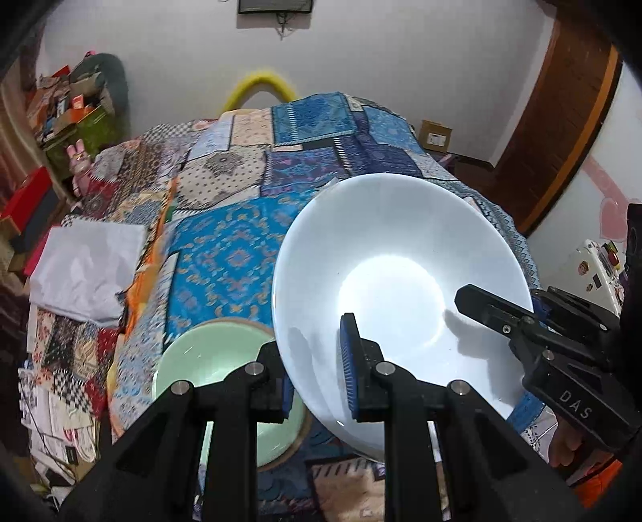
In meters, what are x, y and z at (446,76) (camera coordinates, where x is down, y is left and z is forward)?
(-1.292, -0.878, 1.213)

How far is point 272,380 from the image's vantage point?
0.249 ft

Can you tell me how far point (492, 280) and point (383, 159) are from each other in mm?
522

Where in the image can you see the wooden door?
(562, 133)

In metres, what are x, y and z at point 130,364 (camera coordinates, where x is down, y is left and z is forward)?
(0.142, 0.259, 0.235)

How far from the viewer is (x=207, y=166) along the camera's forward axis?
21.04 inches

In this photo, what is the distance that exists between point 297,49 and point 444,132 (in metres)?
1.045

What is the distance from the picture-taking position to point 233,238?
13.95 inches

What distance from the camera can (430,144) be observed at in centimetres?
137.7

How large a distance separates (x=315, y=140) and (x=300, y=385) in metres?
0.718

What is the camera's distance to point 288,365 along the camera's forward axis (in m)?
0.079

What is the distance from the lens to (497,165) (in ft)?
5.953

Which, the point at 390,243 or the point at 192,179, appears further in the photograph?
the point at 192,179

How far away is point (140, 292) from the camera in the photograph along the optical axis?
35.3 centimetres

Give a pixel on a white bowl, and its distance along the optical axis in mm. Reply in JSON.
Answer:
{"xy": [401, 257], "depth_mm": 154}

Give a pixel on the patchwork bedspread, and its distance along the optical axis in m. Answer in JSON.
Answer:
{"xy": [237, 249], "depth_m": 0.344}

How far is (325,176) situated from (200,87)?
1296 millimetres

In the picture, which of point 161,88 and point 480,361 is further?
point 161,88

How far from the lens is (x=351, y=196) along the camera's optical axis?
127 mm

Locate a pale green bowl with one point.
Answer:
(217, 361)

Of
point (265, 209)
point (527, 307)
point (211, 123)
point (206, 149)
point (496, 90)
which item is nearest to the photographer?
point (527, 307)
